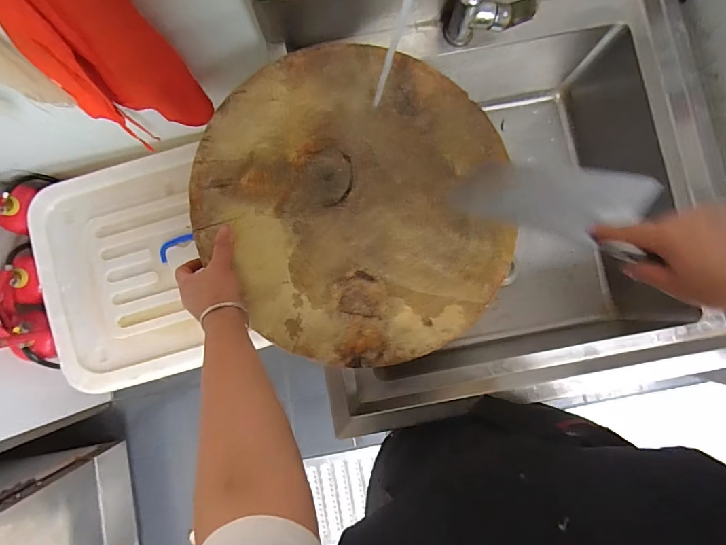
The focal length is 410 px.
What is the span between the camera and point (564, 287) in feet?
3.010

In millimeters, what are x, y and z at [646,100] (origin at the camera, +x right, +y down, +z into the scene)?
(479, -291, 699)

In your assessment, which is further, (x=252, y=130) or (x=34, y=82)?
(x=34, y=82)

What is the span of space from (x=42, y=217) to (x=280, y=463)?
101.9 centimetres

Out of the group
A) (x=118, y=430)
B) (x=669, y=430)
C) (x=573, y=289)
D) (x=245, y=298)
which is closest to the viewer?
(x=245, y=298)

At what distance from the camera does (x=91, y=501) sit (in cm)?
116.6

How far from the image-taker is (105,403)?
1.397 m

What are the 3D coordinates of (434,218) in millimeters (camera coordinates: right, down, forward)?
(106, -80, 614)

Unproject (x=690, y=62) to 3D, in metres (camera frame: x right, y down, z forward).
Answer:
(0.540, -0.347, 0.682)

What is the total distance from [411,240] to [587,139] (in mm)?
546

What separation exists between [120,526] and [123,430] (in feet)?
1.043

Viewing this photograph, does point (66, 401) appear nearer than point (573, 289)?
No

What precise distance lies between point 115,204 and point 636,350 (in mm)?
1141

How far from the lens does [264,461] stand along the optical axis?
0.369 meters

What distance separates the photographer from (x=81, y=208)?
1022mm

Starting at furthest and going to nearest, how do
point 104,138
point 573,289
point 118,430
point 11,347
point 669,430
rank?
point 669,430 → point 118,430 → point 104,138 → point 11,347 → point 573,289

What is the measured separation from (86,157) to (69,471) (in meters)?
0.877

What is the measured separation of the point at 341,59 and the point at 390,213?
0.238m

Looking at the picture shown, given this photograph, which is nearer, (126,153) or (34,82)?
(34,82)

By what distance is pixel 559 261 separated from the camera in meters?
0.910

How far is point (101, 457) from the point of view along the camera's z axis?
121.4cm

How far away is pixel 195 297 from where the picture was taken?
0.538m

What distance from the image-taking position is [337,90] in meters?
0.604
